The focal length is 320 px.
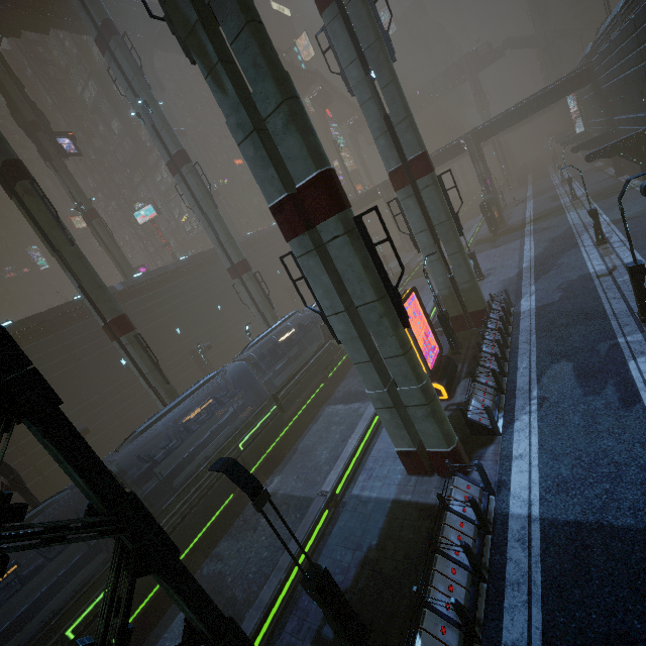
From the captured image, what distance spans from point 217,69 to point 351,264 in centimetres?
601

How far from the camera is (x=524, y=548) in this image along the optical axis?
788 cm

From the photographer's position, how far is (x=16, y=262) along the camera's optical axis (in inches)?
2820

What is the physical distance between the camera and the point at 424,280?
3866cm

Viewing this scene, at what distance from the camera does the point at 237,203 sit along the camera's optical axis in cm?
5838

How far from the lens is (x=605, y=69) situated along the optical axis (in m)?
29.6

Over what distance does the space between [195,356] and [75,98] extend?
5398cm

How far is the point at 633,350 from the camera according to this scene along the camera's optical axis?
468 inches

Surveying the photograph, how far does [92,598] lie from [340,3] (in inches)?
1030

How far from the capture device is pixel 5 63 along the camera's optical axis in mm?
30812

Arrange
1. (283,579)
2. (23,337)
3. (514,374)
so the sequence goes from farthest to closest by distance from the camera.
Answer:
(23,337) → (514,374) → (283,579)

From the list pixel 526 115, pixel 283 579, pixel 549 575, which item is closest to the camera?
pixel 549 575

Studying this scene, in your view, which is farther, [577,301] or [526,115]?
[526,115]

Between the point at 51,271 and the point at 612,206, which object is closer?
the point at 612,206

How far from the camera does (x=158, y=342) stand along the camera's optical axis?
32531 mm

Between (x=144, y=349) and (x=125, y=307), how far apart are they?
15.2m

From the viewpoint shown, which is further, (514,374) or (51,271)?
(51,271)

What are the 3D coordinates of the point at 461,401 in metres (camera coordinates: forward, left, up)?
(13.90, -5.97, -3.37)

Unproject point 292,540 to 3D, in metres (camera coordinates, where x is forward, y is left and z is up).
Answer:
(11.95, 1.14, -8.04)

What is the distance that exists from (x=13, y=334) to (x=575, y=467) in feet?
114

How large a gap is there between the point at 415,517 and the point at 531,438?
4.59 metres

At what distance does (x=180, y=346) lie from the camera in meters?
33.9

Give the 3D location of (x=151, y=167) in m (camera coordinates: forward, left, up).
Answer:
(53.19, 28.17, 25.68)
